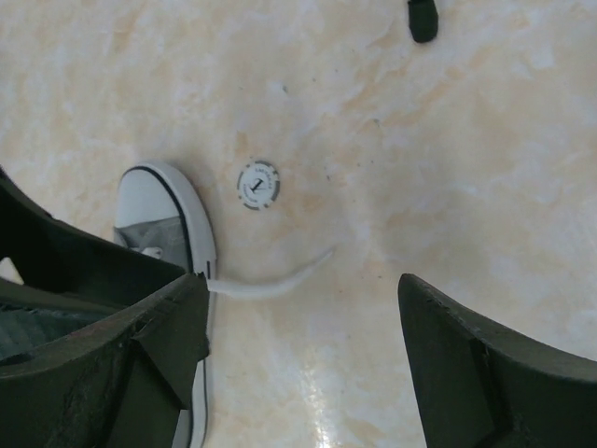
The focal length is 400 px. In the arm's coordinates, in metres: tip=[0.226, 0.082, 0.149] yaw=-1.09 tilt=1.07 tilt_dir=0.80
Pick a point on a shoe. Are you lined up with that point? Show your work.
Shoe: at (162, 228)
Going straight down, the gripper lands at: (404, 279)
Gap right in the image: about -0.181 m
Gap up in the image: about 0.038 m
Image right, in the arm's axes = (cos(yaw), sin(yaw)) = (cos(-1.09), sin(-1.09)) = (0.462, -0.887)
Image up, in the arm's axes = (-sin(yaw), cos(yaw)) = (0.887, 0.462)
Move = gap right * image right + gap up * image up = -0.181 * (0.462, -0.887) + 0.038 * (0.887, 0.462) = (-0.050, 0.178) m
Goal = tip + move = (0.226, 0.082) + (-0.050, 0.178) = (0.176, 0.260) m
Length of the move = sqrt((-0.050)^2 + 0.178^2) = 0.185 m
Lined up (within 0.02 m)? 0.185 >= 0.02, so no
